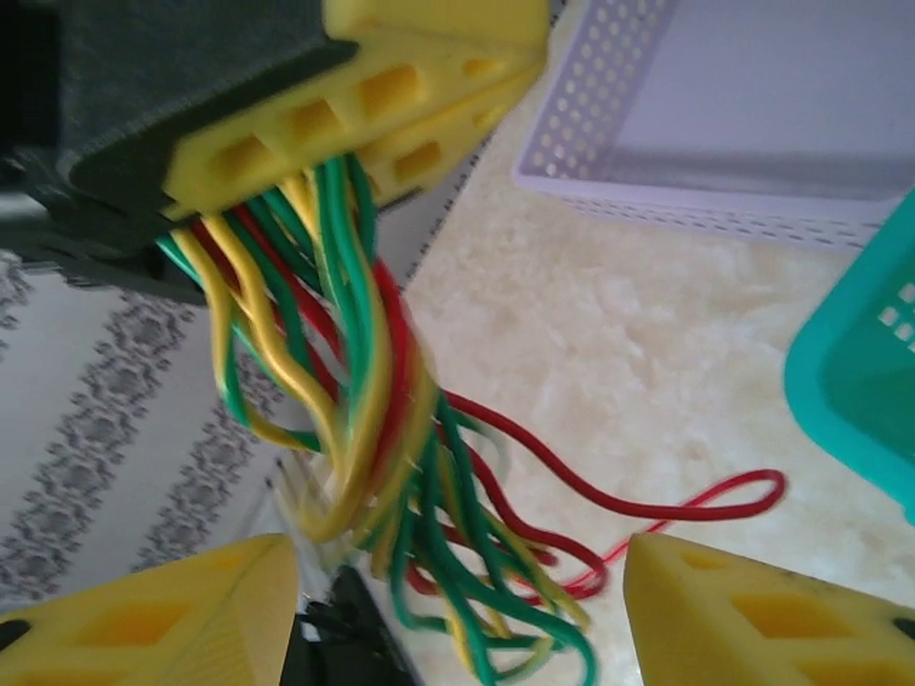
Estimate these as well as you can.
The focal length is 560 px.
Q: Left or right of the claw is the teal basket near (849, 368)?
A: To bring the tool in line with the teal basket, nudge it right.
Q: What advance is still needed to bring the fingertips level with the teal basket? [metres]
A: Along where the gripper points, the separation between its tips and the teal basket is 0.116m.
